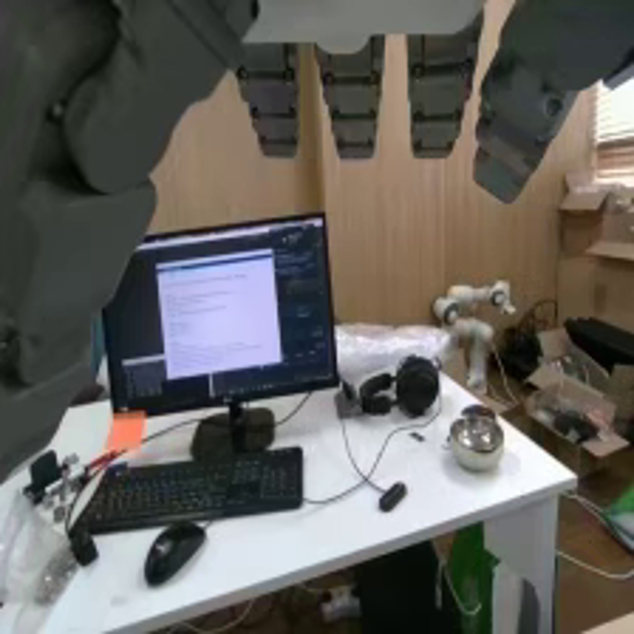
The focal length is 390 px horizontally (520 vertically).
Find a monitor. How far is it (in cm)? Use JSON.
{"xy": [236, 315], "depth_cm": 92.9}
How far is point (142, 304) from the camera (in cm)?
90.5
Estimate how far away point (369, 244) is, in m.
2.57
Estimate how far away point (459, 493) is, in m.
0.74
